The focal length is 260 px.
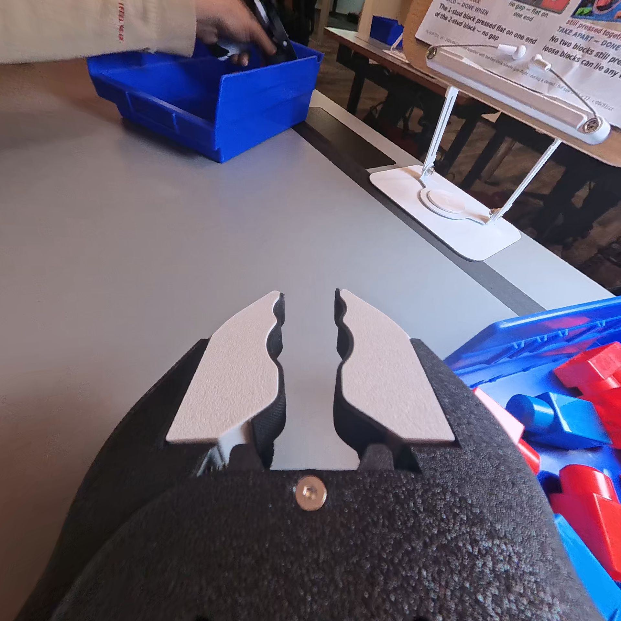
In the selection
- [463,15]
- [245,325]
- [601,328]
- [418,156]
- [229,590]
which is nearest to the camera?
[229,590]

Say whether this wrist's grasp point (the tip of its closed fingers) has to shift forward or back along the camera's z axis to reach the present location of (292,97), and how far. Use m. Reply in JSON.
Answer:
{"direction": "forward", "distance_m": 0.289}

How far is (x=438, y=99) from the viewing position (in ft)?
4.73

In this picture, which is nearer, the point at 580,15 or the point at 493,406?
the point at 493,406

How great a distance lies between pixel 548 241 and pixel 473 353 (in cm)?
241.0

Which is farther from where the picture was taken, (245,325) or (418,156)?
(418,156)

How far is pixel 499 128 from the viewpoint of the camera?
1302 millimetres

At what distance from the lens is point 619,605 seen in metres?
0.13

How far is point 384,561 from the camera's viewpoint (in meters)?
0.04

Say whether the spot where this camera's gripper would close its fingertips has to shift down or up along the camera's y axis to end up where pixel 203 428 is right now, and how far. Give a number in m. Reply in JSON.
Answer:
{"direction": "down", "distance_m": 0.038}

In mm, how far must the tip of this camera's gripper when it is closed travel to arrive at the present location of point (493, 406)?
154

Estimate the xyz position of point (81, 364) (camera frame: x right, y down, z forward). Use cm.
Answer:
(-16.3, 3.8, 18.5)

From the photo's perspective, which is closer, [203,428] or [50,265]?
[203,428]

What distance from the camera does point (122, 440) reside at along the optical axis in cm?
6.2

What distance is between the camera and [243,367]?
0.08 m

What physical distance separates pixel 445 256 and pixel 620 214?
3.30 m

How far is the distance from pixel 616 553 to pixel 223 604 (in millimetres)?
236

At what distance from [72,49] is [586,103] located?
521 millimetres

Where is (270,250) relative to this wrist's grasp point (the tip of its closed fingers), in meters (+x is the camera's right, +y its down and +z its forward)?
(-0.044, -0.059, 0.146)

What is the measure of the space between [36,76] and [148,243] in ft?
1.45

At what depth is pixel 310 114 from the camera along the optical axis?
0.56 metres

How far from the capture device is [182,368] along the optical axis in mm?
82

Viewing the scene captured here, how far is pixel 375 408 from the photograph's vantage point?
70mm

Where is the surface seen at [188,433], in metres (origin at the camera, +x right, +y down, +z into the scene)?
(-0.030, 0.030, 0.064)

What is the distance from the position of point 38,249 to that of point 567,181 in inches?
99.35

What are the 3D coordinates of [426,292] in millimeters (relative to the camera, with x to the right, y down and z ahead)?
(133, -20, 298)

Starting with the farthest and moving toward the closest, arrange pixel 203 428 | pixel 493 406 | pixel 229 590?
pixel 493 406, pixel 203 428, pixel 229 590
